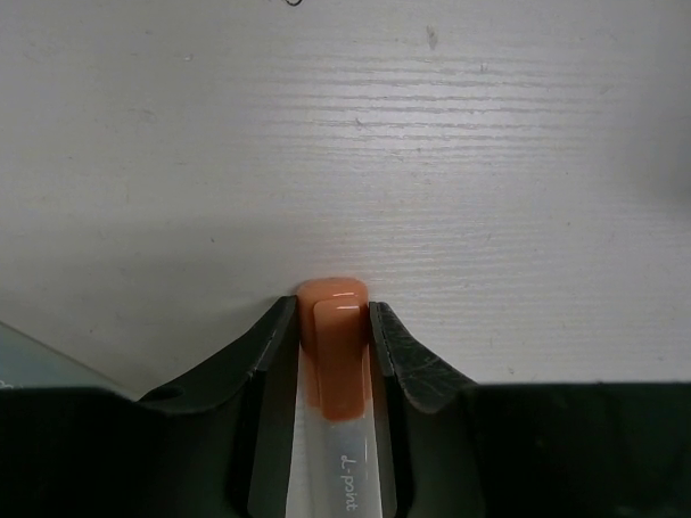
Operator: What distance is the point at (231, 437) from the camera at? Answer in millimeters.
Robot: Depth: 63 millimeters.
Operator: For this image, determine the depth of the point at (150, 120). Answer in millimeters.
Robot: Close to 143 millimeters.
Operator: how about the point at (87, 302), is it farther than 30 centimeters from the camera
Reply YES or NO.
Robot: NO
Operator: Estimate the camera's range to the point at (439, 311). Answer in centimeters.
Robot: It's 16.2 centimeters away.
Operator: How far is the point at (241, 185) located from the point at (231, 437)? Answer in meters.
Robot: I get 0.101 meters.
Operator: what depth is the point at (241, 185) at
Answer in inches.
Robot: Maybe 5.8 inches.
